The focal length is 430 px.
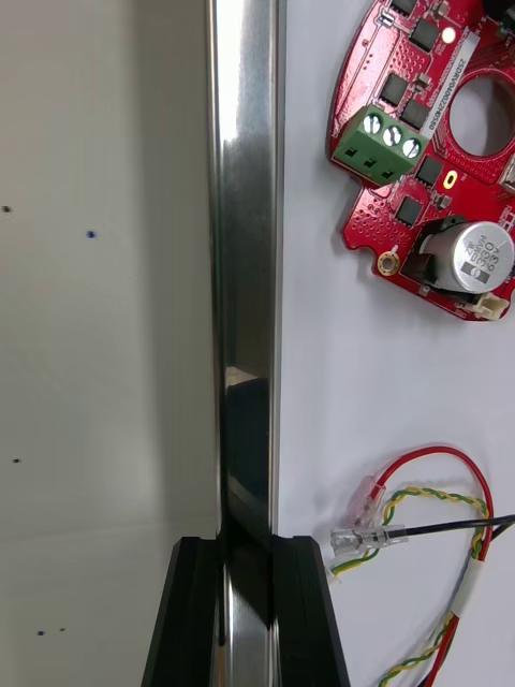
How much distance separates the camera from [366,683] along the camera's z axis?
19.1cm

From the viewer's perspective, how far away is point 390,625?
183 millimetres

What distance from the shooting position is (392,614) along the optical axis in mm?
182
